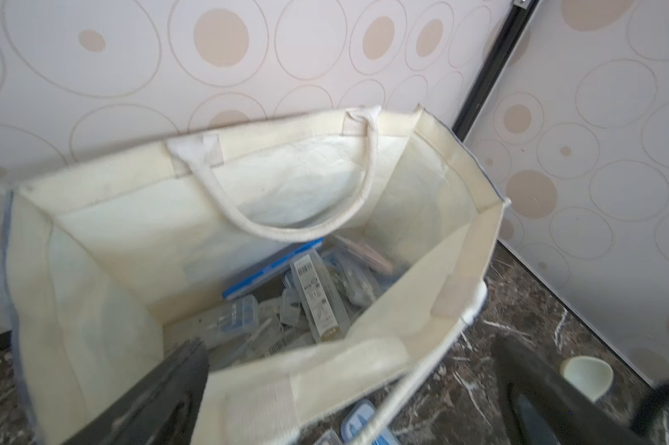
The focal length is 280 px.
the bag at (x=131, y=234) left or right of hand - Left.
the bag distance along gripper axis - 13 cm.
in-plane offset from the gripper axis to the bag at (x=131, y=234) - 18 cm to the left and 5 cm down.
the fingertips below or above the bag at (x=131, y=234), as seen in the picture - Below.
